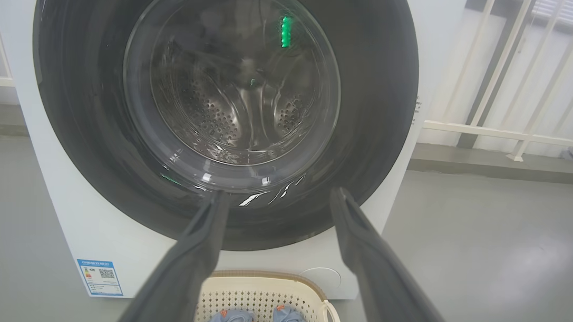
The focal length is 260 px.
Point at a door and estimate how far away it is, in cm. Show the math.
Pixel: (371, 98)
Edges: (45, 108), (414, 108)
Size in the image = 414 - 45 = 369 px
Real size ~ 48.1 cm
Depth = focal length * real size / size in the image = 260 * 48.1 / 369 = 33.9 cm
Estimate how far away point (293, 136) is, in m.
0.433
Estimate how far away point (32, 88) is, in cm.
33.0
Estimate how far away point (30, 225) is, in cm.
70.4
